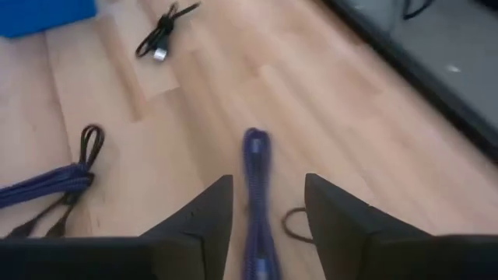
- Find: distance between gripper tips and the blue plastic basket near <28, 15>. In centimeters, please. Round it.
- 41 centimeters
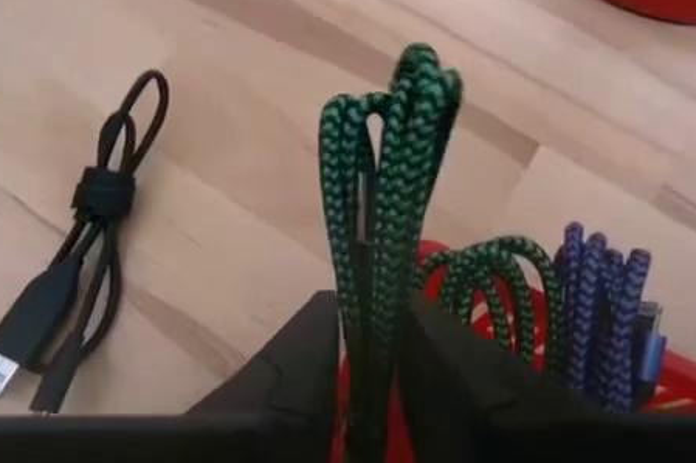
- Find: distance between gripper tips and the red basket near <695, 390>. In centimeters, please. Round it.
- 8 centimeters
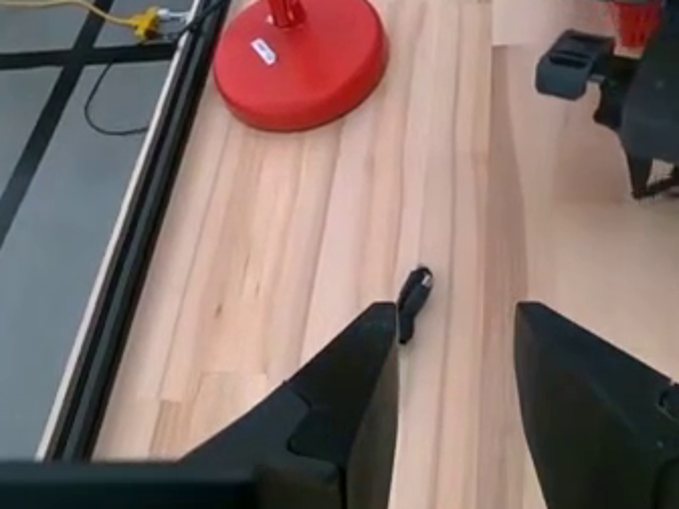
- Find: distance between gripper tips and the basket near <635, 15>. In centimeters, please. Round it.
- 44 centimeters
